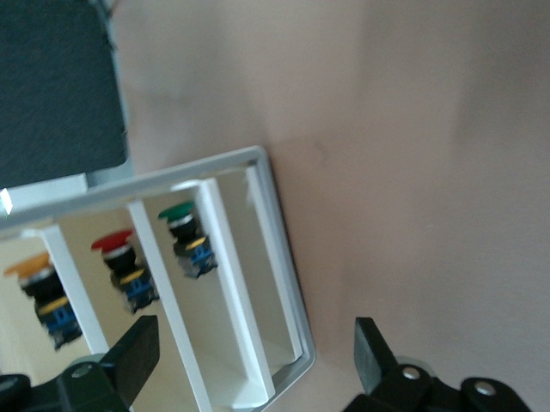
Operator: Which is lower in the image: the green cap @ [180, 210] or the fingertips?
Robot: the fingertips
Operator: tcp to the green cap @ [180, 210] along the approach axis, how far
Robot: 18.4 centimetres
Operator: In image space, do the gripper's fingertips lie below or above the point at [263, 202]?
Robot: below
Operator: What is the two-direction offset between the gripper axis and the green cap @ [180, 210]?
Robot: 9.0 centimetres left and 4.5 centimetres up
